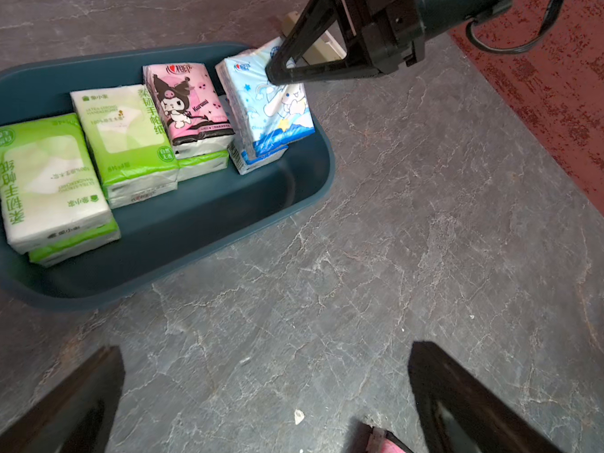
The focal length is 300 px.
What does the pink packet measure lengthwise?
7.7 centimetres
I need the width of the pink packet.
5.0 centimetres
